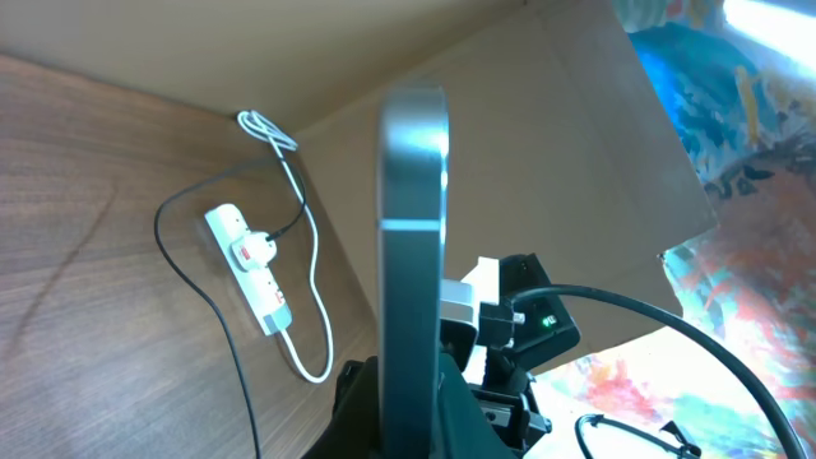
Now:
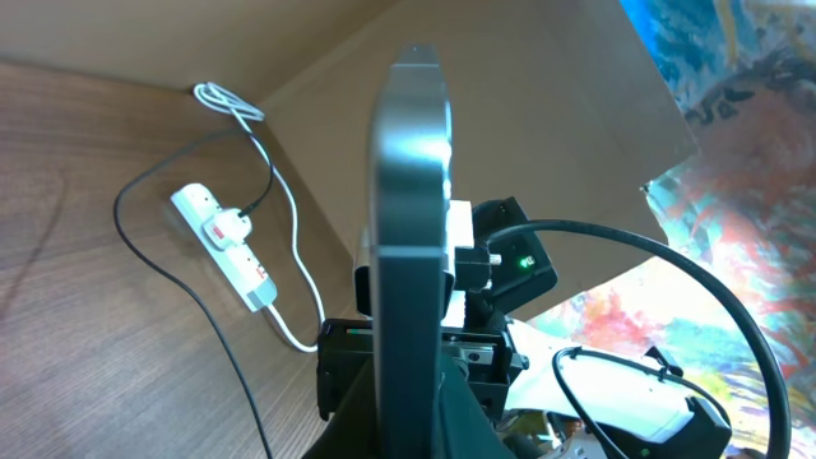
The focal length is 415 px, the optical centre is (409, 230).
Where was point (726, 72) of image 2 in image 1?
[746, 150]
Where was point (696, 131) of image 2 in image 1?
[715, 205]
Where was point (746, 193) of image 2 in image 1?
[763, 271]
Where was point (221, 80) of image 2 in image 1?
[263, 110]
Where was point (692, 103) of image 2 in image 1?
[712, 177]
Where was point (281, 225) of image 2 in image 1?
[302, 253]
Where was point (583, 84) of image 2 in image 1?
[607, 149]
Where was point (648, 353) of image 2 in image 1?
[665, 428]
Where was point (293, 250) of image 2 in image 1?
[311, 279]
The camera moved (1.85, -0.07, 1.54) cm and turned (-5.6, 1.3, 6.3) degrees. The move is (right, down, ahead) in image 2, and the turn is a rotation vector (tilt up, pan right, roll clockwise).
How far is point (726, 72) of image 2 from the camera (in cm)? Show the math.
Match in image 1: (746, 150)
Lens distortion: small
Corrected for the turn = (746, 150) rotated by (5.6, -1.3, -6.3) degrees = (727, 72)
Shift in x = 727 − 726 = 1 px, too small to triangulate
Depth by eye ≈ 206.6 cm
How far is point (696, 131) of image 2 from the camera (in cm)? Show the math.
Match in image 1: (715, 205)
Lens distortion: small
Corrected for the turn = (715, 205) rotated by (5.6, -1.3, -6.3) degrees = (698, 132)
Shift in x = 698 − 696 = 2 px, too small to triangulate
Depth by eye ≈ 213.9 cm
